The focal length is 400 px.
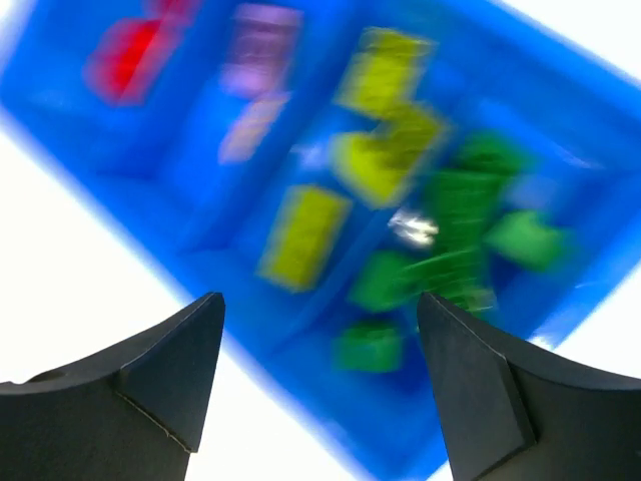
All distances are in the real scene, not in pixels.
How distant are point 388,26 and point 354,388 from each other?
0.677ft

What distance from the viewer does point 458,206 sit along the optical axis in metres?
0.209

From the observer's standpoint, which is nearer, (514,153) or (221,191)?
(514,153)

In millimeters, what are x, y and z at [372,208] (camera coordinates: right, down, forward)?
(28, -23, 246)

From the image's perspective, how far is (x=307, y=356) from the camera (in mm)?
218

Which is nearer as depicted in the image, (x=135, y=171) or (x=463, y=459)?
(x=463, y=459)

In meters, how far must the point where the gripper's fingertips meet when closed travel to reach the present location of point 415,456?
0.094

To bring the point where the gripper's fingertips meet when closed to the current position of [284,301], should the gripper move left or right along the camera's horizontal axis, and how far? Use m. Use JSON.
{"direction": "left", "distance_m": 0.025}

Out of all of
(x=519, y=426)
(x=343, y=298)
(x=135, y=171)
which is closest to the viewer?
(x=519, y=426)

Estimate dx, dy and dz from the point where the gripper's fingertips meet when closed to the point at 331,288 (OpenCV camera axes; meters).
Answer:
(0.005, 0.005, 0.097)

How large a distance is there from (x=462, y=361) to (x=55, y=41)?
0.307 meters

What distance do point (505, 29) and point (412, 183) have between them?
8.5 cm

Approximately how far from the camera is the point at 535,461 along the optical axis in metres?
0.071

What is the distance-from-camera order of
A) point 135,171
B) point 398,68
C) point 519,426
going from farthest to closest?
point 135,171, point 398,68, point 519,426

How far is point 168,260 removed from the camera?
8.44 inches

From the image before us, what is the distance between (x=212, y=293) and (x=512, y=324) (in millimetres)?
146

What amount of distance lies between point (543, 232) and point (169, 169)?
249 mm

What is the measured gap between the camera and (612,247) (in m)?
0.157

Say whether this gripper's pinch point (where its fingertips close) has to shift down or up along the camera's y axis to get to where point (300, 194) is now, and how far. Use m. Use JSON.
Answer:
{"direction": "up", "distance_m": 0.053}

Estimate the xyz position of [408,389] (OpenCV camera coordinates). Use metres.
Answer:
(0.047, 0.083, 0.228)

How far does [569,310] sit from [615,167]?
3.52 inches

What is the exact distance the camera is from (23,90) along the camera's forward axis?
257mm

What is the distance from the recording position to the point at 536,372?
7.4 centimetres

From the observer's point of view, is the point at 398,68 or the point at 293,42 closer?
the point at 398,68

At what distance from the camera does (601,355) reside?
22.0cm

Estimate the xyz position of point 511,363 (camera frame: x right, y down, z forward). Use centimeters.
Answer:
(3.8, 2.4, 8.1)

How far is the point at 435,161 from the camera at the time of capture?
0.714ft
